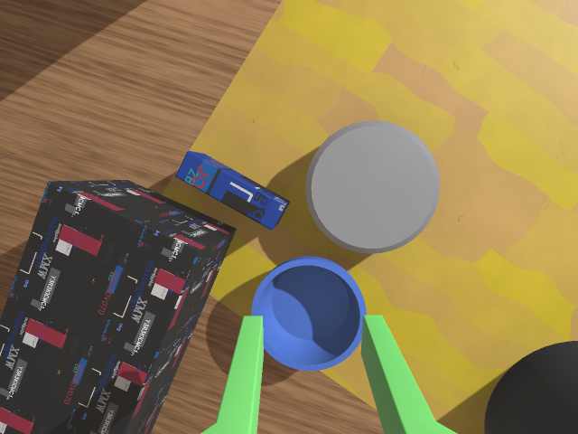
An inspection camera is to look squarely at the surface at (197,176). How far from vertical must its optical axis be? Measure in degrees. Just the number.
0
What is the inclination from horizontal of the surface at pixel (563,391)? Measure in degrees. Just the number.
88
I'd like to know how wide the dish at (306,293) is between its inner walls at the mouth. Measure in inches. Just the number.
2.7
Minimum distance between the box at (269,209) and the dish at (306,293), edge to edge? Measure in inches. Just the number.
0.9
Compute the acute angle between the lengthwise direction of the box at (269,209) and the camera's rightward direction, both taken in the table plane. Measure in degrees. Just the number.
29
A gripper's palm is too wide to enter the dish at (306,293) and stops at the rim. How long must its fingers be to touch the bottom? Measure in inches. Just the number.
1.1
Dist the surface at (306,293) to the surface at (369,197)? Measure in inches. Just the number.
3.5
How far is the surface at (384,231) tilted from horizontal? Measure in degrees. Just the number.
0
